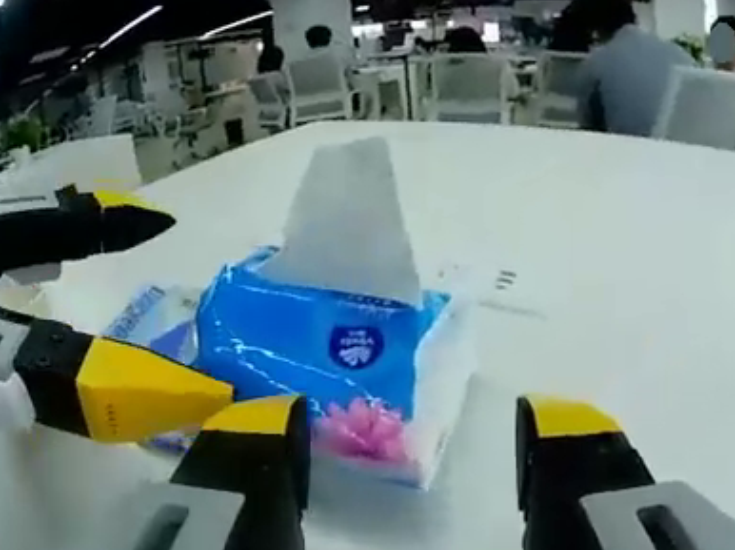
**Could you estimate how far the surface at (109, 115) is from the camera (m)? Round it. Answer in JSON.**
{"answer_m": 2.07}

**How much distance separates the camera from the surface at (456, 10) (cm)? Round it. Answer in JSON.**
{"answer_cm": 272}

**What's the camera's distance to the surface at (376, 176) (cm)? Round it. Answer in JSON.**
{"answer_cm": 14}

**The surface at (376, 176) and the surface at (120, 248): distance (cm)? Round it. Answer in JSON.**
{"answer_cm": 15}

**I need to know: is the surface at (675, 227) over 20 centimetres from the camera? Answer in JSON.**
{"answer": true}

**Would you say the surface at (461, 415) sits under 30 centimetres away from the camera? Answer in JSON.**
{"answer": true}

